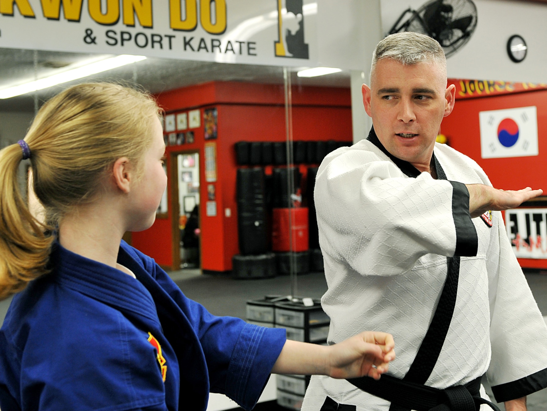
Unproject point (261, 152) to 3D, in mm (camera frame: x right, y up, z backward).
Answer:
(-166, 738, -8178)

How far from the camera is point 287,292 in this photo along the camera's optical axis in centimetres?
577

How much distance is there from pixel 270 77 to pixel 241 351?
3.99 m

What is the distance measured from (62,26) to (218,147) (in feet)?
17.3

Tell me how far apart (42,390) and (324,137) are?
7.10m

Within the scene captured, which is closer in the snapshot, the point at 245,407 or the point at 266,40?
the point at 245,407

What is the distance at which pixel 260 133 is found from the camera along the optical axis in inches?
305

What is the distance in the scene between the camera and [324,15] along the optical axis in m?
3.92

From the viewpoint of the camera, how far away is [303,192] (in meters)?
8.18

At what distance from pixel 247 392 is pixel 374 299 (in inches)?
12.7

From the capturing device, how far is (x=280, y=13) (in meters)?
3.79

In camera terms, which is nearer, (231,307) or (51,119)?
(51,119)

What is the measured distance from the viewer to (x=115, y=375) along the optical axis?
791mm

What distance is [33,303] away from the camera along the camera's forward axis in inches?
33.9

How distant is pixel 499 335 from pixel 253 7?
9.03 ft

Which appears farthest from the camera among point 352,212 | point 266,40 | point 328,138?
point 328,138

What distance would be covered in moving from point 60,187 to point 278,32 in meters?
3.06

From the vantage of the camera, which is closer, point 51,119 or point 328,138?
point 51,119

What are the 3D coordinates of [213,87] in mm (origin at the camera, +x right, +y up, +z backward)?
(-637, 1254, -6259)

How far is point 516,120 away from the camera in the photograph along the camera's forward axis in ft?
27.5

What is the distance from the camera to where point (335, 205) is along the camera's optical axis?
3.57 feet

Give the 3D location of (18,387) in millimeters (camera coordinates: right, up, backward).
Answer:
(-372, -266, -859)

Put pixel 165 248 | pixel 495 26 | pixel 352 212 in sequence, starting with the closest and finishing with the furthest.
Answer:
pixel 352 212 < pixel 495 26 < pixel 165 248
